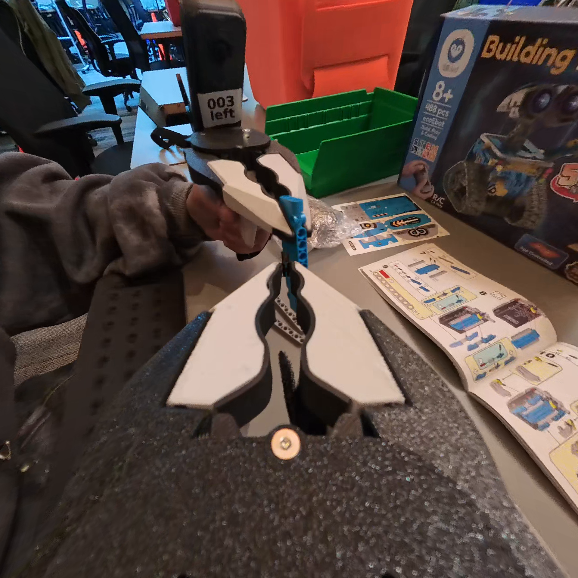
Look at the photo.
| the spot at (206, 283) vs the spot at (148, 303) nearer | The spot at (148, 303). |
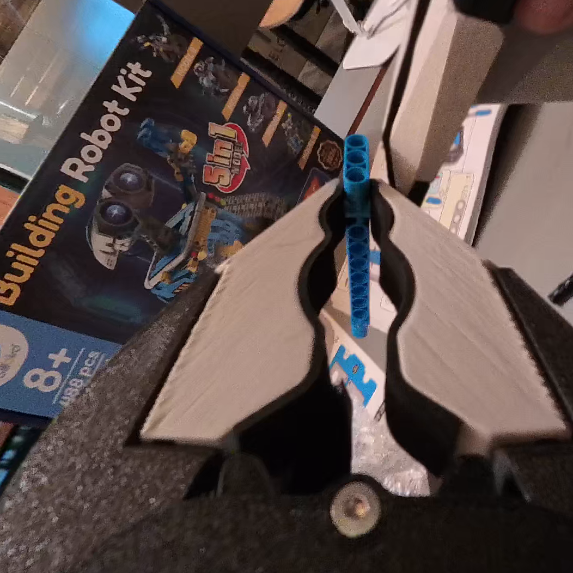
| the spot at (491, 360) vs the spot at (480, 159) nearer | The spot at (491, 360). |
